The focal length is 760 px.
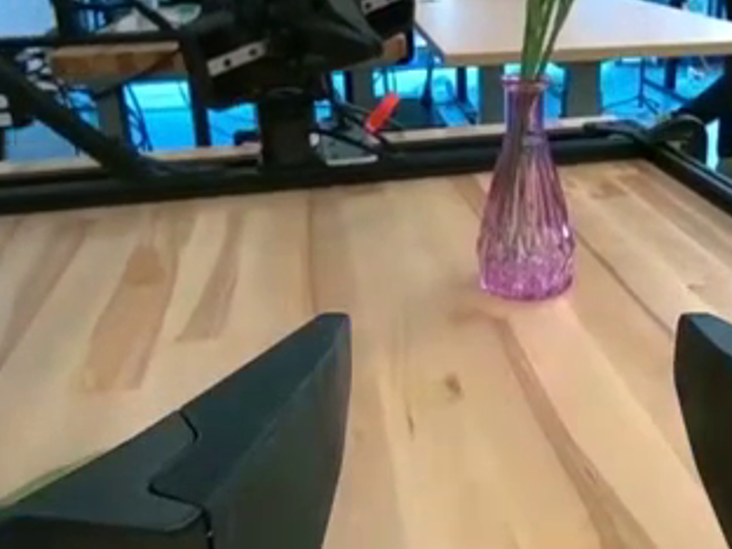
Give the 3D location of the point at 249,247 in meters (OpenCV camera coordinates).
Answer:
(-0.092, -0.023, 0.634)

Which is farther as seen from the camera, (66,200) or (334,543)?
(66,200)

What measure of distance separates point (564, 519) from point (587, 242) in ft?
1.001

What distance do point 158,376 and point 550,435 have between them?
0.747 ft

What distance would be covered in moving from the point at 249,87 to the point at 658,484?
15.00 inches

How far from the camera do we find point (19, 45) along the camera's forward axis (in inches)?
69.94

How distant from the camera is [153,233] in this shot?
0.679 metres

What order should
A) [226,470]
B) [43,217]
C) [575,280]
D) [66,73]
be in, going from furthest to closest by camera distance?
[66,73], [43,217], [575,280], [226,470]

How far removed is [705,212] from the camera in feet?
2.048

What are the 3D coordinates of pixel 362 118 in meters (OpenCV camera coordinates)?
(-0.002, -0.156, 0.763)

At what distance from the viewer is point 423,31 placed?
5.709 ft

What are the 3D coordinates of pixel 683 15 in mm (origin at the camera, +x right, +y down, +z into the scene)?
(816, -667, 1842)

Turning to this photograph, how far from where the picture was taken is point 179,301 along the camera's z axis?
1.814 feet

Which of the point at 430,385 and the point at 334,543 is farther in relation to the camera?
the point at 430,385

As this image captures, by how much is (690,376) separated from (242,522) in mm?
63

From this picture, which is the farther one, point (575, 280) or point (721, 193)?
point (721, 193)

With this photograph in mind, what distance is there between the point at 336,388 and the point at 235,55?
18.90 inches

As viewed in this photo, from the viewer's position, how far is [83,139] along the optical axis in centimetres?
73.6

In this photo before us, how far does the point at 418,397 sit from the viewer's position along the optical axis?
42.1 cm

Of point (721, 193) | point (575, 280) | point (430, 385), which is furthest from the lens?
point (721, 193)

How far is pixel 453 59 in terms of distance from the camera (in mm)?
1446

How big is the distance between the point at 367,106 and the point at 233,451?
31.41 inches

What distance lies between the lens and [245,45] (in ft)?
1.769
